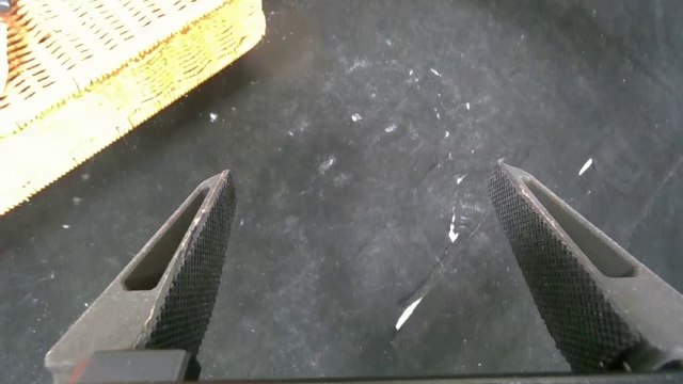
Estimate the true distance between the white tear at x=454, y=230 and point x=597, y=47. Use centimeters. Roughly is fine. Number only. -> 26
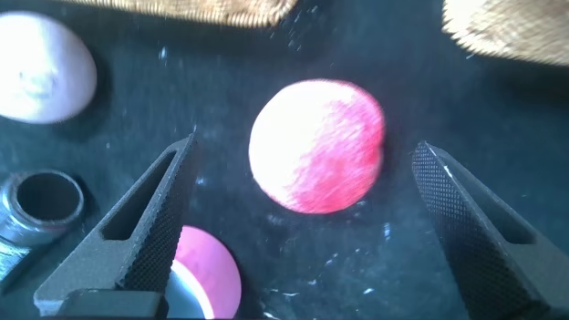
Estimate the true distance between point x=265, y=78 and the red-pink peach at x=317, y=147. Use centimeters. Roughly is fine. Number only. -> 9
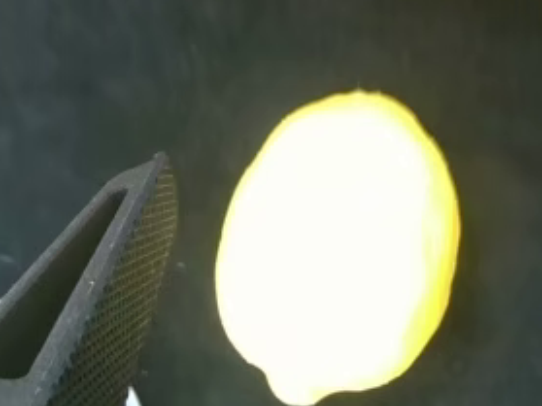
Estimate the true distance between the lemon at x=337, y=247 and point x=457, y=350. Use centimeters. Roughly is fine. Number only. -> 7
